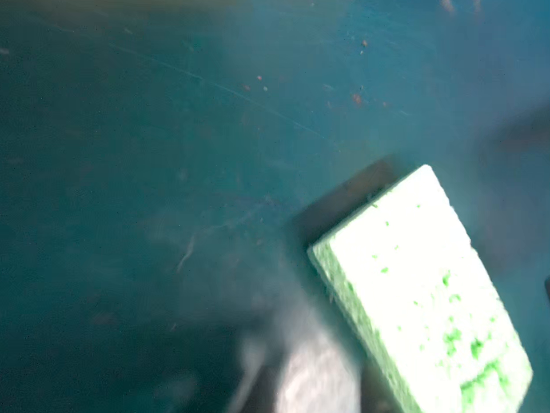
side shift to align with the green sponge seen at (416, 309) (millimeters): 44 right
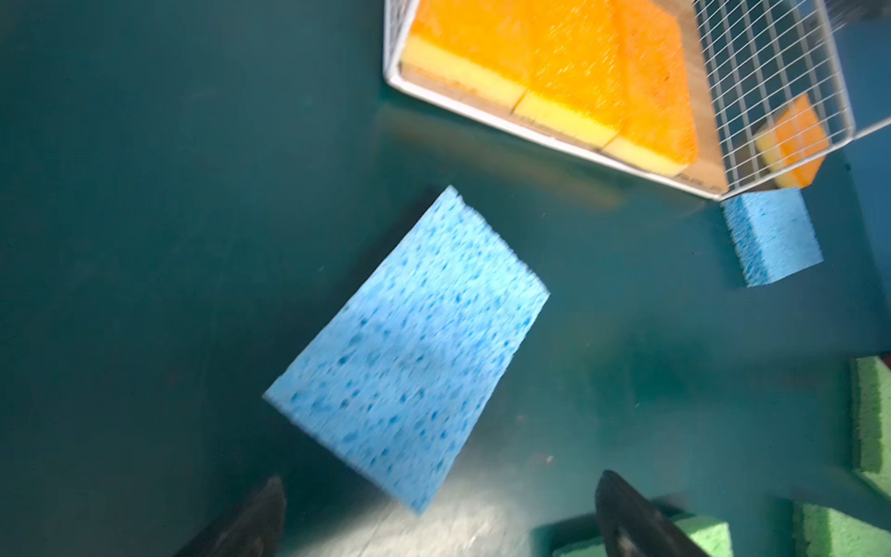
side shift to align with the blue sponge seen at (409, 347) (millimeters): 11 left
